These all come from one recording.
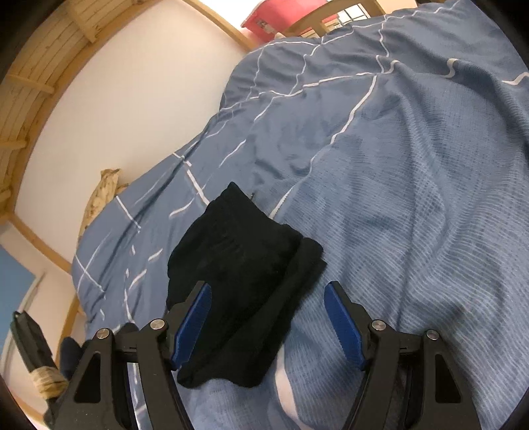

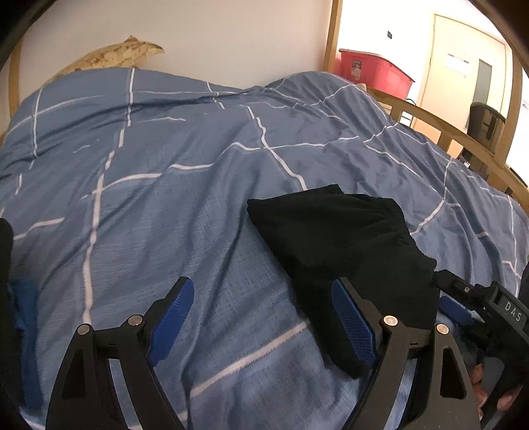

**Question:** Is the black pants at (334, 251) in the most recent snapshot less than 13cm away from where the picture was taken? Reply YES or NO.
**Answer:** NO

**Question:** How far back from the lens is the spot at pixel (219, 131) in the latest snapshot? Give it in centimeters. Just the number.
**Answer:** 35.0

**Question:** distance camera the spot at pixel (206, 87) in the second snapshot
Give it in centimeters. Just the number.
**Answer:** 65.6

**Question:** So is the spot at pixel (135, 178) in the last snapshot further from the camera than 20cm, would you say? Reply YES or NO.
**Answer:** YES

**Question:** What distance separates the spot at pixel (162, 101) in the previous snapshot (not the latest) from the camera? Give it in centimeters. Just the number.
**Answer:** 85.5

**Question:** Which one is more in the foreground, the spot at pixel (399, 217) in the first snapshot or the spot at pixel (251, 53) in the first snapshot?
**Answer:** spot at pixel (399, 217) in the first snapshot

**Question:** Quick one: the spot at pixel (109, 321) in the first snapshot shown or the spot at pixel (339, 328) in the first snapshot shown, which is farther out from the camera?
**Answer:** spot at pixel (109, 321) in the first snapshot shown

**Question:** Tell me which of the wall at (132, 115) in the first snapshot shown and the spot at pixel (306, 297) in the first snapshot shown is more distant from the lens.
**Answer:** wall at (132, 115) in the first snapshot shown

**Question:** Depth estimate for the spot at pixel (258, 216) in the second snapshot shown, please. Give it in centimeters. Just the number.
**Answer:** 21.7

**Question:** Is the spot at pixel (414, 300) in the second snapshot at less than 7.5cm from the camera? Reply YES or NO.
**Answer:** NO

